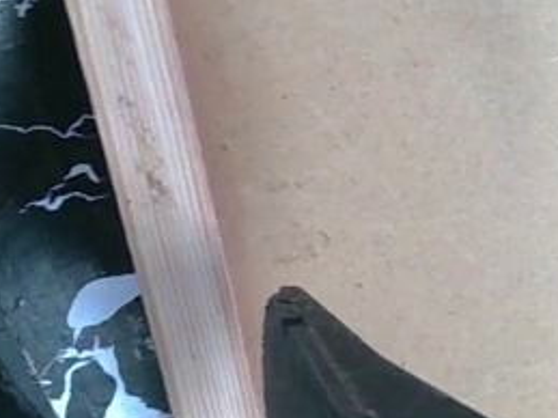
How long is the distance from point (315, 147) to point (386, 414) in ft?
0.265

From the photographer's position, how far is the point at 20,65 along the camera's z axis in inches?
6.53

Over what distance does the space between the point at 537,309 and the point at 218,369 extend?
6.1 cm

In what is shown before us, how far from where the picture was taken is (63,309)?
18.3 centimetres

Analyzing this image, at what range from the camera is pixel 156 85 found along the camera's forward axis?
0.494 ft

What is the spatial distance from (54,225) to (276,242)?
0.141 ft

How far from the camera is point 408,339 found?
0.182 m

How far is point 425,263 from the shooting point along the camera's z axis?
0.580ft

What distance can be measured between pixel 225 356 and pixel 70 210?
4.1 cm

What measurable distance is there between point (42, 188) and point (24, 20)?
0.032 meters

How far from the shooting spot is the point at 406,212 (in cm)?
17.3

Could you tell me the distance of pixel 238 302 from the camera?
0.176 meters

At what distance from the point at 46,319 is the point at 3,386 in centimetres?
1.8

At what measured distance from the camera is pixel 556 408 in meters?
0.191

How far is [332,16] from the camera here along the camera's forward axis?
0.159 m

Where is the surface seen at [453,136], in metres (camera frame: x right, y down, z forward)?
(0.030, -0.013, 0.169)

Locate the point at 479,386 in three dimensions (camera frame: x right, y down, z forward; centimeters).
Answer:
(3.8, 3.4, 18.7)

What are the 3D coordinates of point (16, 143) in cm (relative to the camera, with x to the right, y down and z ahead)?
(-5.0, -1.2, 17.1)
